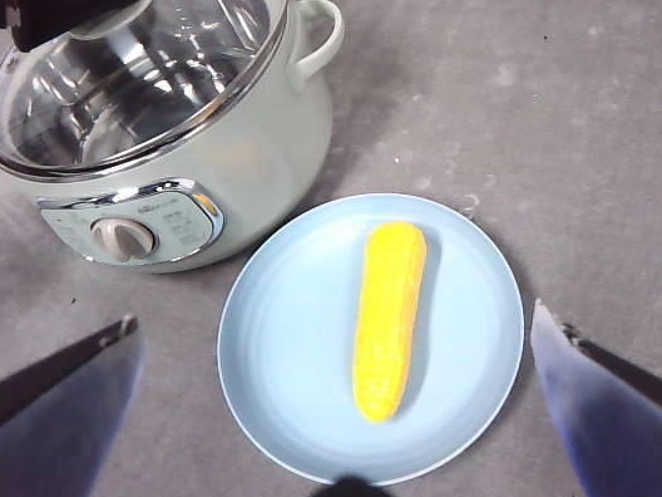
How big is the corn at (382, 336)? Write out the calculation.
Actual size ~ 13.0 cm
Edges: (370, 420), (400, 222)
Size in pixels = sqrt((400 - 370)**2 + (420 - 222)**2) = 200 px
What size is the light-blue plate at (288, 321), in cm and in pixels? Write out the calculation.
Actual size ~ 19.7 cm
Edges: (218, 339), (522, 339)
Size in pixels = 522 - 218 = 304 px
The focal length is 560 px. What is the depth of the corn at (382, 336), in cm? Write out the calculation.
Depth = focal length * actual size / size in pixels = 560 * 13.0 / 200 = 36.4 cm
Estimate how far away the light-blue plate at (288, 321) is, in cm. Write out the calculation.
Depth = focal length * actual size / size in pixels = 560 * 19.7 / 304 = 36.3 cm
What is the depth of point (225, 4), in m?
0.464
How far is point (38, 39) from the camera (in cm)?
34.9
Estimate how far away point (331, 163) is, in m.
0.479
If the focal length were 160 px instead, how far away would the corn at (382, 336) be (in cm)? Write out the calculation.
Depth = focal length * actual size / size in pixels = 160 * 13.0 / 200 = 10.4 cm
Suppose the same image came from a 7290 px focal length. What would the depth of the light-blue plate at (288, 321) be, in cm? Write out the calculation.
Depth = focal length * actual size / size in pixels = 7290 * 19.7 / 304 = 472.4 cm
